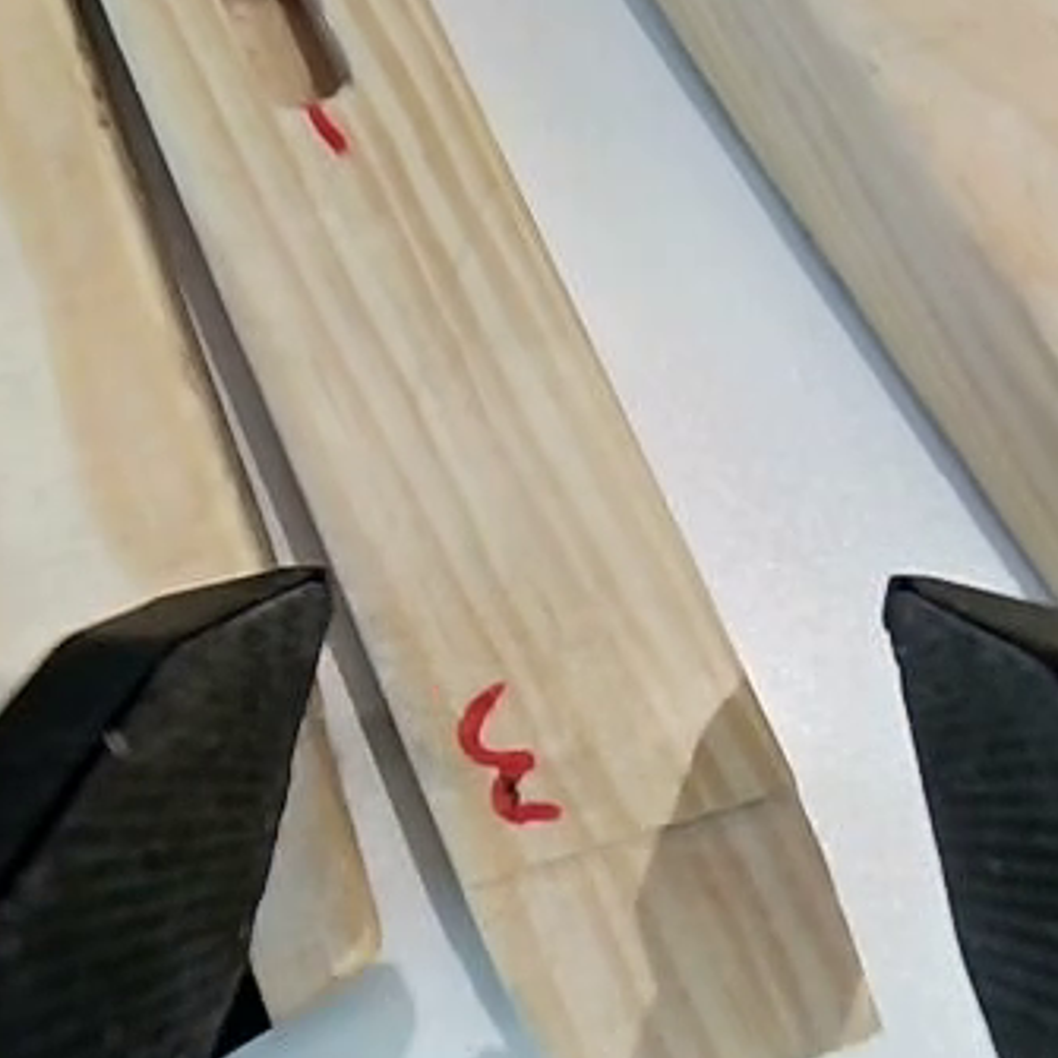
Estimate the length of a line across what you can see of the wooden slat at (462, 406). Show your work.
Actual size ≈ 3.6 cm
Opposite edges: (300, 473), (592, 353)
Size in the image = √((592 - 300)² + (473 - 353)²) = 316 px
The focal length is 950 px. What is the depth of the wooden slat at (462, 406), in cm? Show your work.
Distance from the camera = focal length × actual size / size in the image = 950 × 3.6 / 316 = 10.8 cm
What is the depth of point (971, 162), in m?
0.115
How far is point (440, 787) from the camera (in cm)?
10.0
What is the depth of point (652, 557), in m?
0.107
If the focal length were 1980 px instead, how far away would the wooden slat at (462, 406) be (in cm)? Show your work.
Distance from the camera = focal length × actual size / size in the image = 1980 × 3.6 / 316 = 22.6 cm
